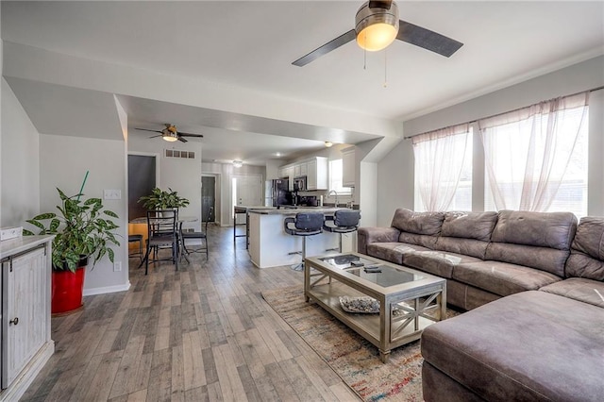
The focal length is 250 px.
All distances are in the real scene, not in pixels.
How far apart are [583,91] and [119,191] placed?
17.3 feet

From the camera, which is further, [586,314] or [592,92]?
[592,92]

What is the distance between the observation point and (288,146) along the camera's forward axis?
6.77 m

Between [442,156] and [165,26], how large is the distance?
153 inches

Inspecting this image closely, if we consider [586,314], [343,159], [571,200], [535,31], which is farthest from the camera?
[343,159]

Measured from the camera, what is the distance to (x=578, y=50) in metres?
2.44

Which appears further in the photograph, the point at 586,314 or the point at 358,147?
the point at 358,147

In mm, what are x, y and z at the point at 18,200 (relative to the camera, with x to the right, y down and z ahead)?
(-2714, -5, 2385)

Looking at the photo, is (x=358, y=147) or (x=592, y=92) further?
(x=358, y=147)

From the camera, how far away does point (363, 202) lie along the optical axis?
16.5ft

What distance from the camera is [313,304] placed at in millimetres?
2697

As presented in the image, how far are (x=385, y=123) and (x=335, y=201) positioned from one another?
2467 millimetres

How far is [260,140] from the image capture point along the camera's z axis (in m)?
5.91

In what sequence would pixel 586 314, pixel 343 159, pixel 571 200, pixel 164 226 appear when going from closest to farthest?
pixel 586 314 → pixel 571 200 → pixel 164 226 → pixel 343 159

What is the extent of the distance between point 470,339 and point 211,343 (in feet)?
5.84

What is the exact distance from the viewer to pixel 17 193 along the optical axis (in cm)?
237

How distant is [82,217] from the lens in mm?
2846

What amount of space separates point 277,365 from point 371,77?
120 inches

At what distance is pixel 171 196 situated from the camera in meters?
4.47

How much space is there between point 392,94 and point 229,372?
365 cm

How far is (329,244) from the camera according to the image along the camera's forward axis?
4801 mm

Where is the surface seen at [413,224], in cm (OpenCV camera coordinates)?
(171, 35, 381)

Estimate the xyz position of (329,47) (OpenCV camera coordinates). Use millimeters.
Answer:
(206, -1132, 1840)
